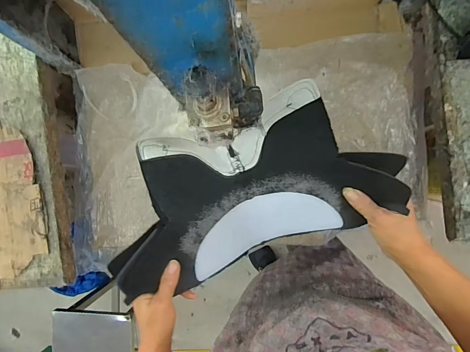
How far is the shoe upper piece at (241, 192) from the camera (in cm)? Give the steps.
Edge pixels: (107, 266), (407, 160)
Actual size ≈ 39.8 cm
Apparent size = √((407 - 107)² + (266 - 160)²) = 318 px
Focal length ≈ 310 px
Depth = focal length × actual size / apparent size = 310 × 39.8 / 318 = 38.8 cm
